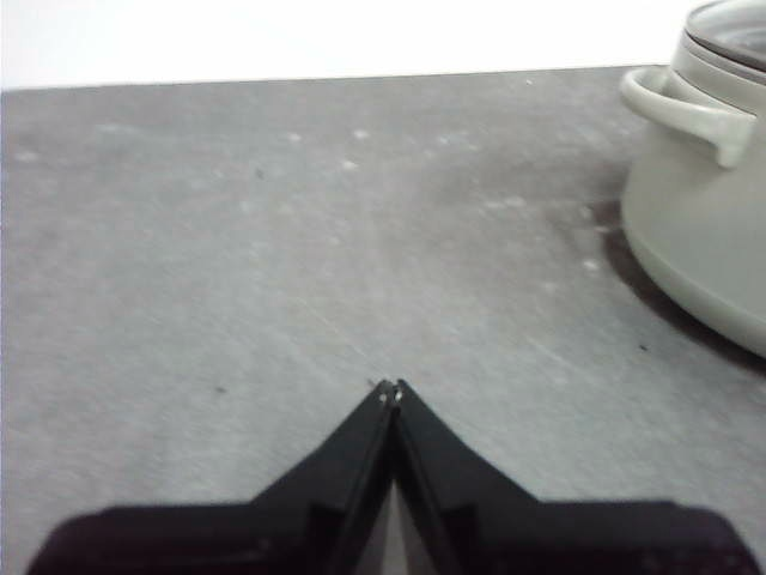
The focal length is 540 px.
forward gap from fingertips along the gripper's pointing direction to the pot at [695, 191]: 5.7 inches
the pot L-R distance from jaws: right by 5.7 inches
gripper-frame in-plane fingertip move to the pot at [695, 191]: right by 5.7 inches / up by 0.9 inches
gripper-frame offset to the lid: right by 7.6 inches / up by 4.1 inches / forward by 9.0 inches
